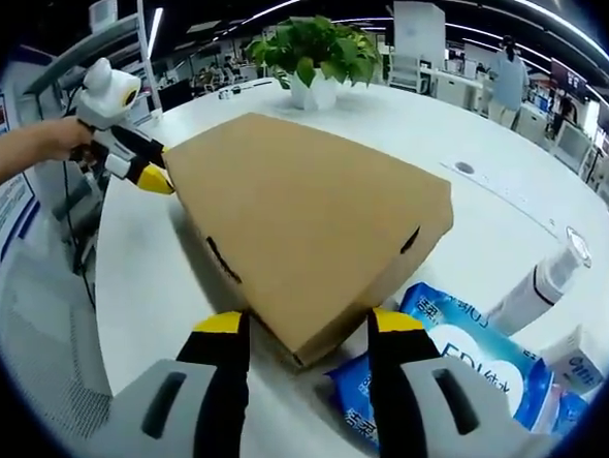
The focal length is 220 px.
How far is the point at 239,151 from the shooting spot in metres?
0.199

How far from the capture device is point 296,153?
0.179 metres

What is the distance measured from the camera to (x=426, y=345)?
6.9 centimetres

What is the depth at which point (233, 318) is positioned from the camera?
0.096 meters

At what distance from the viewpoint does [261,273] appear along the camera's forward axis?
10.2 centimetres

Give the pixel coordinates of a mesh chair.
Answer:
(39, 314)

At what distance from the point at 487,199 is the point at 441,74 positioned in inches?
115.29

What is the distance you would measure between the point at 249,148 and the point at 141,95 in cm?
221.7

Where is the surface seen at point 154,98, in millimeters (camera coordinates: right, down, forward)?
(-1399, -1174, 1381)

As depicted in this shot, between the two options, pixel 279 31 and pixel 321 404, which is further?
pixel 279 31

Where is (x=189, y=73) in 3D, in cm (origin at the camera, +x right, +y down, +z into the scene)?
(-319.1, -417.7, 421.1)

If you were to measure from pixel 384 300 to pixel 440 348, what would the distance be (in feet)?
0.183

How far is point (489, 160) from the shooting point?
32.0cm

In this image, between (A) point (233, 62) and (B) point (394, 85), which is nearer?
(B) point (394, 85)

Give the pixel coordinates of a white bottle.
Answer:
(538,277)

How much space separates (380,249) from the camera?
4.02 inches

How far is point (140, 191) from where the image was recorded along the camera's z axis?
360 mm

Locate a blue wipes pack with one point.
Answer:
[482,352]

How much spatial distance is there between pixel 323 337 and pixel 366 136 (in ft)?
1.339

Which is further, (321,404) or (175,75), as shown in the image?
(175,75)
